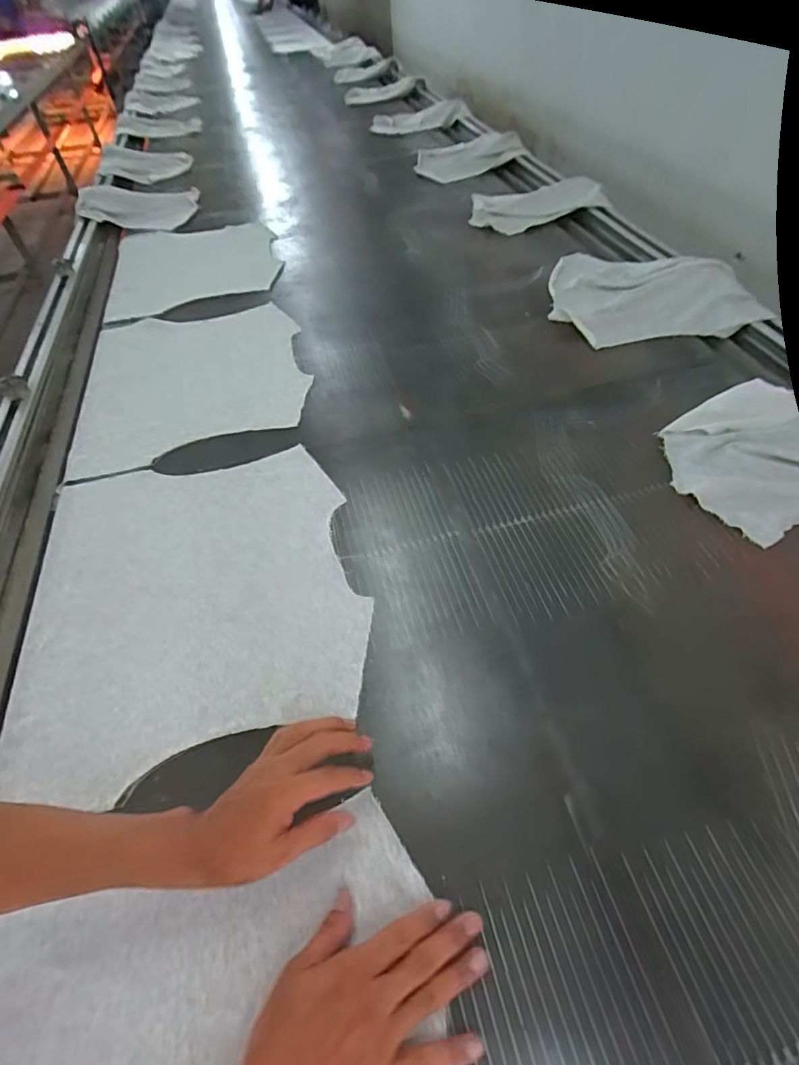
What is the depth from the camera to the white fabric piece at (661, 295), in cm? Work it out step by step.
Opposite edges: (551, 308), (772, 314)
Actual span across the line of sight ≈ 44.5 cm
Apparent span = √((772 - 551)² + (314 - 308)²) = 221 px
Focal length ≈ 500 px
Distance from the camera = focal length × actual span / apparent span = 500 × 44.5 / 221 = 100.7 cm
